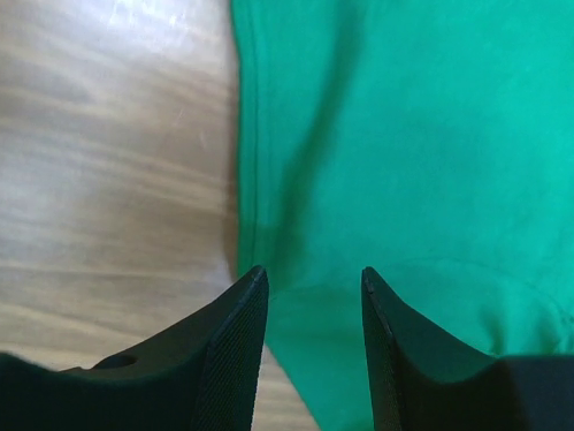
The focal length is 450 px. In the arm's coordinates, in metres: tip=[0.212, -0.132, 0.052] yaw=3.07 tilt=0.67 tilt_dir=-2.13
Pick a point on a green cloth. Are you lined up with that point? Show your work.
Green cloth: at (469, 112)
Where the gripper would land, going straight down: (282, 243)
Gap right in the picture ~ 0.083 m
Gap up in the picture ~ 0.050 m
Picture right, in the arm's axes = (cos(yaw), sin(yaw)) = (cos(3.07), sin(3.07)) = (-0.997, 0.072)
Picture up, in the arm's axes = (-sin(yaw), cos(yaw)) = (-0.072, -0.997)
Move = gap right * picture right + gap up * picture up = 0.083 * (-0.997, 0.072) + 0.050 * (-0.072, -0.997) = (-0.086, -0.044) m
Target = tip + move = (0.212, -0.132) + (-0.086, -0.044) = (0.126, -0.176) m
Distance to move = sqrt((-0.086)**2 + (-0.044)**2) = 0.097 m
Lined up (within 0.02 m)? 0.097 >= 0.02, so no
